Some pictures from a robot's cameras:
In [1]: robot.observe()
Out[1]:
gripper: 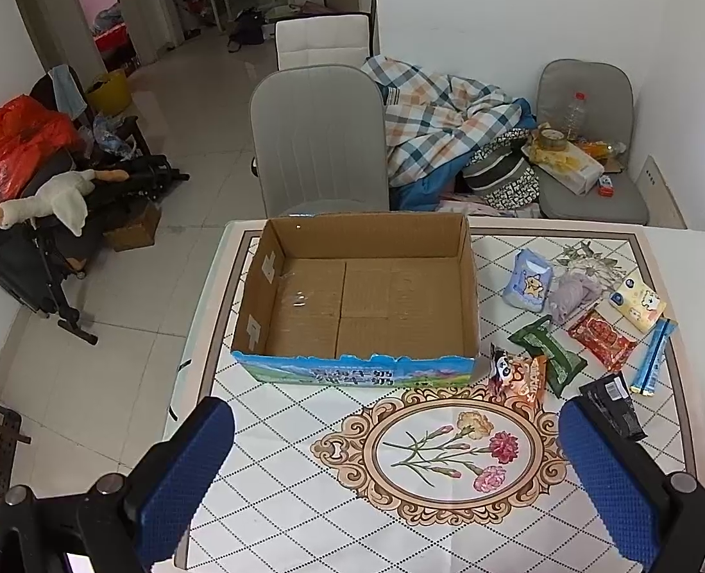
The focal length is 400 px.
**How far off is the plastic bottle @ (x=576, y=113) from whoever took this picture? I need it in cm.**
~109.6 cm

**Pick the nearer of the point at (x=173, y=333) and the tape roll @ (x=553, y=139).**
the tape roll @ (x=553, y=139)

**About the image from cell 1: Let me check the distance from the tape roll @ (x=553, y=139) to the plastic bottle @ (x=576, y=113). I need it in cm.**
~15.0 cm

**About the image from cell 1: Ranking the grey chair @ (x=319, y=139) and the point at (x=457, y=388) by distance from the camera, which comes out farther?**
the grey chair @ (x=319, y=139)

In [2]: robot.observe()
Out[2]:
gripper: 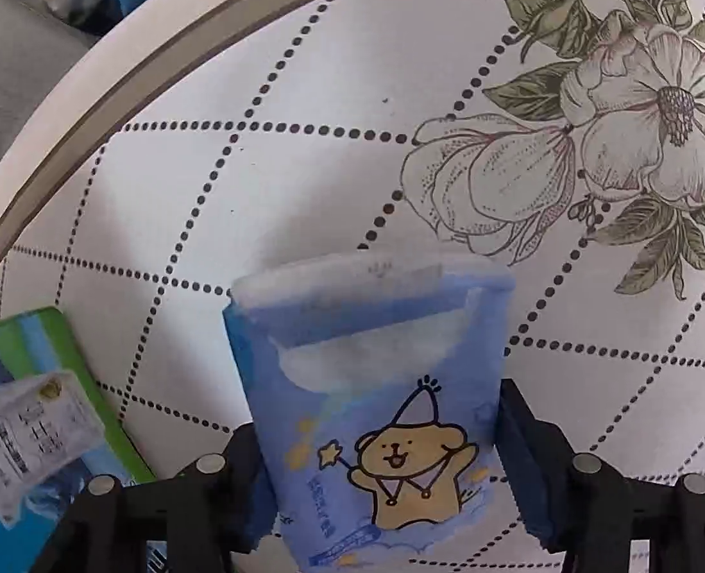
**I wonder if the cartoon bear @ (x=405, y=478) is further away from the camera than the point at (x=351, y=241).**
nope

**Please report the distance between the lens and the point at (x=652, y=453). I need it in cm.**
~10.1 cm

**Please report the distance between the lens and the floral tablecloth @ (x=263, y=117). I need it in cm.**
~10.4 cm

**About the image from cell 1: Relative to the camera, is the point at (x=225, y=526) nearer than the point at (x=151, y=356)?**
yep

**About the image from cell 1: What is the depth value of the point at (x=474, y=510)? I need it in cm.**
~44.7 cm

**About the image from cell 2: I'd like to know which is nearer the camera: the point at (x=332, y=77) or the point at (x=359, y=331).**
the point at (x=359, y=331)

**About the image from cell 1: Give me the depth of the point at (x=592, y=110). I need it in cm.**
~107.1 cm

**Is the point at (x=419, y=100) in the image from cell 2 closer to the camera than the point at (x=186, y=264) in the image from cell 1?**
yep

